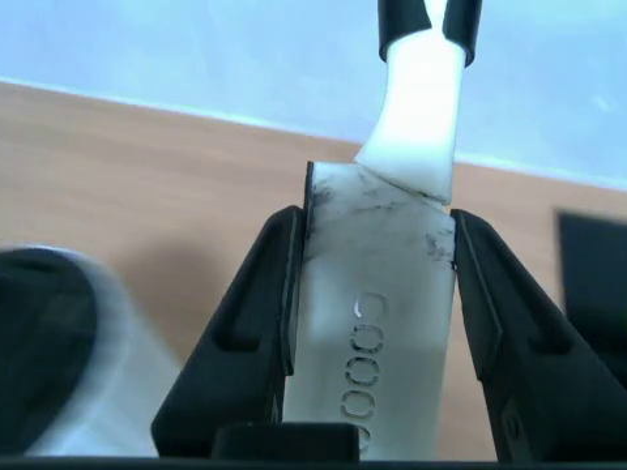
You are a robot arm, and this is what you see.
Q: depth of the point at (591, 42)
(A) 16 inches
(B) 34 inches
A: (A)
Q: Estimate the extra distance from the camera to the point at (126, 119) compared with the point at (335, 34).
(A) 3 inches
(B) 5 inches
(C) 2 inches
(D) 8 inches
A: (D)
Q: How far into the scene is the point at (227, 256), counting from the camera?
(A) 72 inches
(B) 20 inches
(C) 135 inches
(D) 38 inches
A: (B)
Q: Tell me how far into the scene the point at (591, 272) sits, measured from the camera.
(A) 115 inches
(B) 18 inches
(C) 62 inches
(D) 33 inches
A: (B)
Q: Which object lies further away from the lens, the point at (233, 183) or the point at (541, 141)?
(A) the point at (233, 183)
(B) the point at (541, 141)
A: (A)
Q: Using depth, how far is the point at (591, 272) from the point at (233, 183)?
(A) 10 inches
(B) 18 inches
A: (B)
